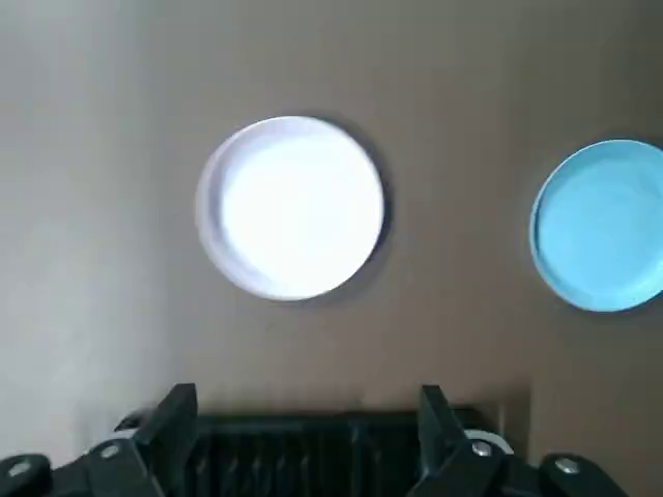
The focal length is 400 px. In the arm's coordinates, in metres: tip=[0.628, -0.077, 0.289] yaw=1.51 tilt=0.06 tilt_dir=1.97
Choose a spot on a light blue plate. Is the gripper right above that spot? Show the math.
Light blue plate: pixel (597, 212)
Going straight down, the gripper lands at: (313, 276)
Offset right in the image ~ 0.318 m
Offset up in the image ~ 0.066 m
Image right, in the arm's axes = (cos(yaw), sin(yaw)) = (cos(1.51), sin(1.51)) = (0.061, 0.998)
Image up, in the arm's axes = (-sin(yaw), cos(yaw)) = (-0.998, 0.061)
Move = offset right * image right + offset up * image up = 0.318 * (0.061, 0.998) + 0.066 * (-0.998, 0.061) = (-0.046, 0.321) m
New position = tip + move = (0.628, -0.077) + (-0.046, 0.321) = (0.582, 0.244) m
Distance to move = sqrt((-0.046)**2 + 0.321**2) = 0.324 m
Lined up (within 0.02 m)? 0.324 >= 0.02, so no
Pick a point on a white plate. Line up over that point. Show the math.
White plate: pixel (291, 199)
Going straight down, the gripper lands at: (313, 276)
Offset right in the image ~ -0.021 m
Offset up in the image ~ 0.084 m
Image right, in the arm's axes = (cos(yaw), sin(yaw)) = (cos(1.51), sin(1.51)) = (0.061, 0.998)
Image up, in the arm's axes = (-sin(yaw), cos(yaw)) = (-0.998, 0.061)
Move = offset right * image right + offset up * image up = -0.021 * (0.061, 0.998) + 0.084 * (-0.998, 0.061) = (-0.085, -0.016) m
New position = tip + move = (0.628, -0.077) + (-0.085, -0.016) = (0.543, -0.093) m
Distance to move = sqrt((-0.085)**2 + (-0.016)**2) = 0.086 m
Lined up to begin with (within 0.02 m)? 0.086 >= 0.02, so no
